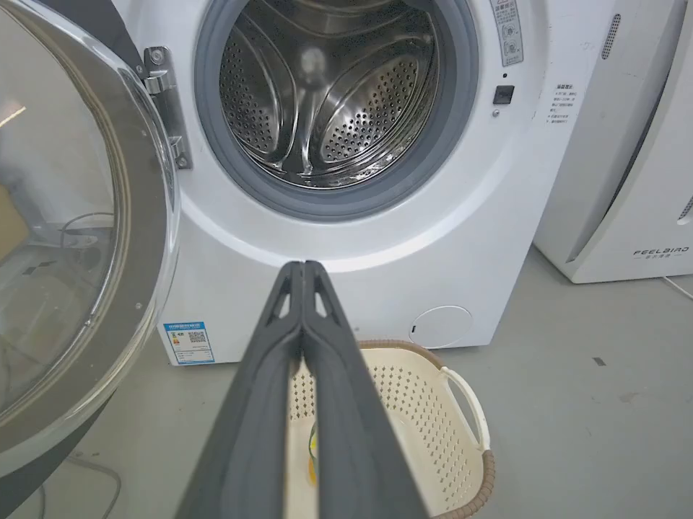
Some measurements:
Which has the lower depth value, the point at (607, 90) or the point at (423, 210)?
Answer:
point at (423, 210)
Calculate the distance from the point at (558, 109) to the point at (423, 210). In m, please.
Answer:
0.203
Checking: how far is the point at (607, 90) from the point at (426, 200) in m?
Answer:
0.531
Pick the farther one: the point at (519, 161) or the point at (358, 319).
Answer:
point at (358, 319)
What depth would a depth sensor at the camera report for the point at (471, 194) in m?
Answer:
0.522
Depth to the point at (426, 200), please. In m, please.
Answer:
0.519
